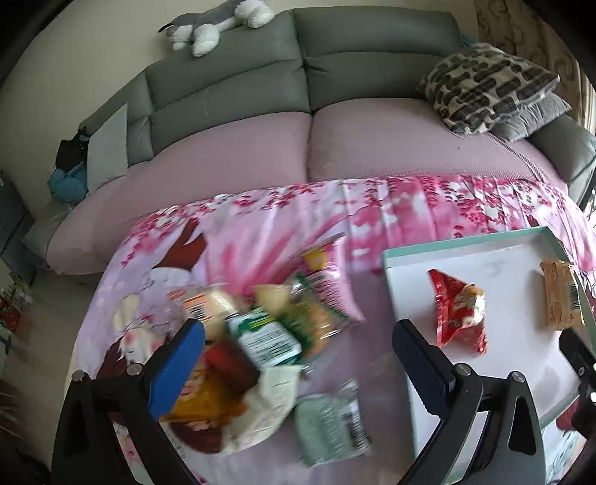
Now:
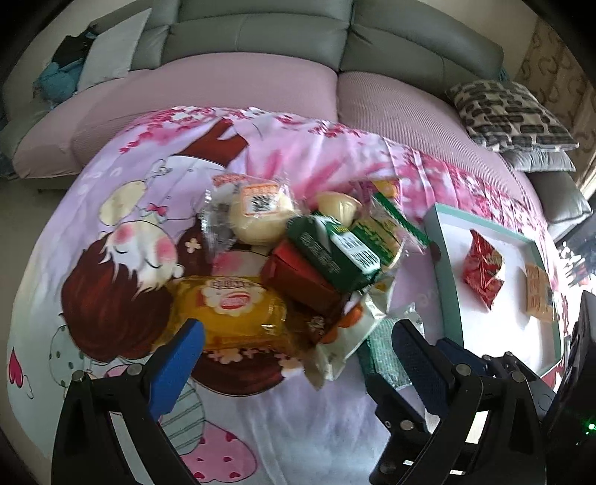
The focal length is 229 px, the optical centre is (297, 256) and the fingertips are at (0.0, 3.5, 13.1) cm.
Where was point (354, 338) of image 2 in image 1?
[243, 424]
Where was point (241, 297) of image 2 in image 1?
[189, 387]
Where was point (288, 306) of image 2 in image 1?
[222, 393]
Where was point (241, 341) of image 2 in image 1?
[192, 419]
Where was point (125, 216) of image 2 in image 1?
[128, 324]
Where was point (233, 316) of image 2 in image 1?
[184, 401]
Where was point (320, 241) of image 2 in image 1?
[234, 341]
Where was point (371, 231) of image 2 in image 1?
[291, 317]
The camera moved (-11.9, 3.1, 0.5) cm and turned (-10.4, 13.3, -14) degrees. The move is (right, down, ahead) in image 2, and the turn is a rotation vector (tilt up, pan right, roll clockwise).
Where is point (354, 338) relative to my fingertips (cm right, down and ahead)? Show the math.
In image 1: (243, 424)
Lens distortion: too large to triangulate
Estimated depth ≈ 11.8 cm
Right of the camera ≈ 3.2 cm
Down from the camera ≈ 4.5 cm
From the fingertips = (right, down, depth) − fingertips = (3.2, 4.5, 11.8) − (0.0, 3.5, 13.1) = (3.2, 1.0, -1.3) cm
Between the fingers? maybe
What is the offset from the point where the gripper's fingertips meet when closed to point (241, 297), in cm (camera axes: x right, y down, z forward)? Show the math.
In image 1: (189, 387)
Lens distortion: too large to triangulate
Estimated depth ≈ 14.4 cm
Right of the camera = (x − centre x) × depth / focal length = (241 − 297) × 14.4 / 229 = -3.5 cm
Down from the camera = (y − centre y) × depth / focal length = (297 − 256) × 14.4 / 229 = 2.6 cm
From the fingertips = (right, down, depth) − fingertips = (-3.5, 2.6, 14.4) − (0.0, 3.5, 13.1) = (-3.5, -0.9, 1.3) cm
Between the fingers? no
